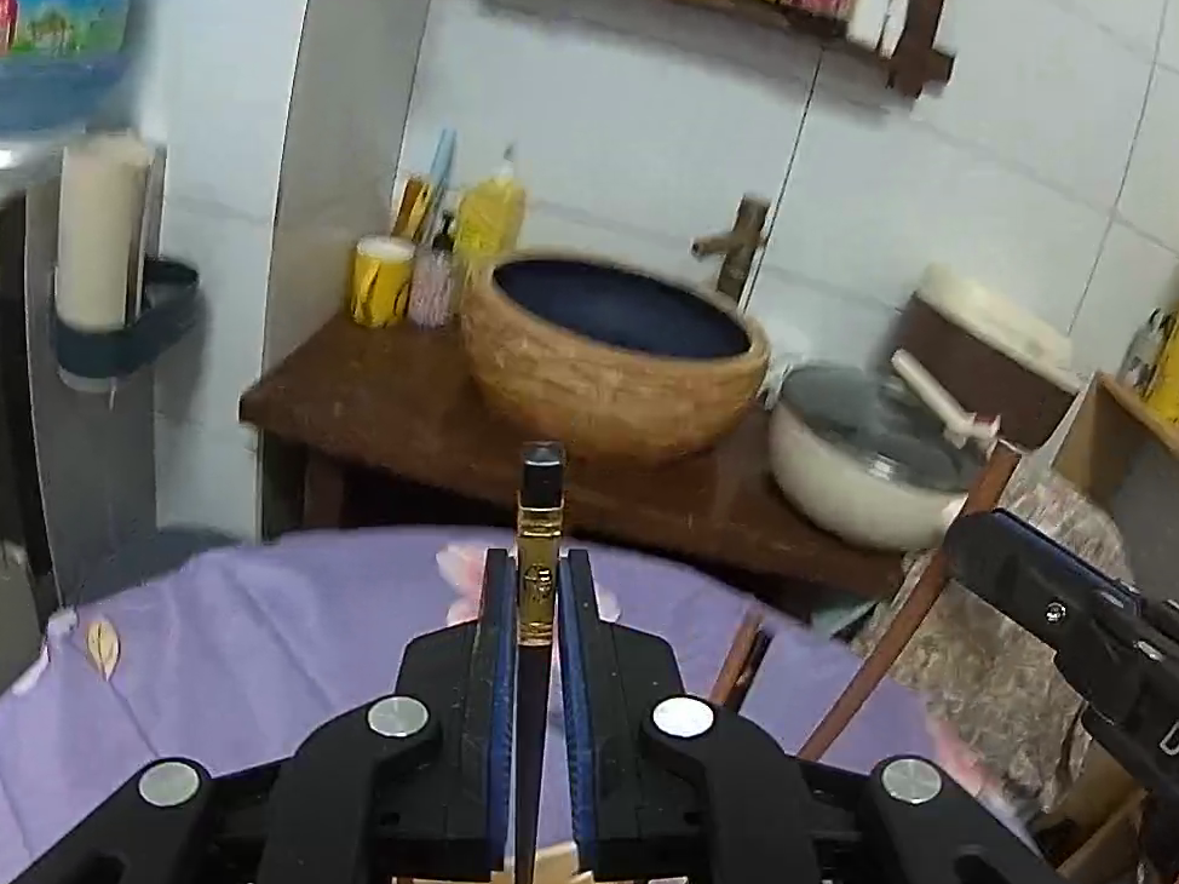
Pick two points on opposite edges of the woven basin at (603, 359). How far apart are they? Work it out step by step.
True size ≈ 34.7 cm
Edge pixels: (462, 312), (747, 410)
Apparent size = √((747 - 462)² + (410 - 312)²) = 301 px
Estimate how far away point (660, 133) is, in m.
1.068
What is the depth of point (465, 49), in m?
1.061
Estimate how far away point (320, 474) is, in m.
0.857
